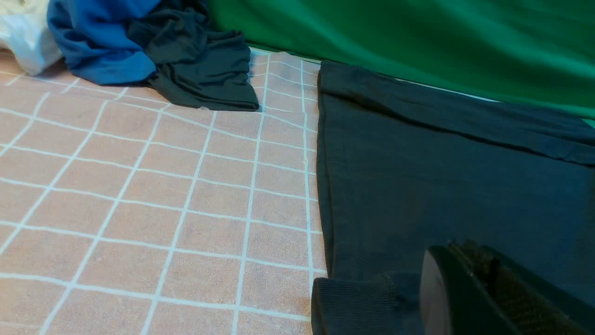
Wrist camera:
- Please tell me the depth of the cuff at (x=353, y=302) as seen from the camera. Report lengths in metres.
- 0.283 metres.
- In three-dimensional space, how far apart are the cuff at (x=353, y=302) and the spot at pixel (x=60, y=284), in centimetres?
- Close to 18.0 centimetres.
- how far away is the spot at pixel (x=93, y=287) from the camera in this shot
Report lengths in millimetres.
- Approximately 248 millimetres.
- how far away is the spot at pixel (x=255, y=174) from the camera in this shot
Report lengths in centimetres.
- 37.3 centimetres or so.
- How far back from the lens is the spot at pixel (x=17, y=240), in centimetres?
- It's about 26.1 centimetres away.
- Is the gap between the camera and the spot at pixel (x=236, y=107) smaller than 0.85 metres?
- yes
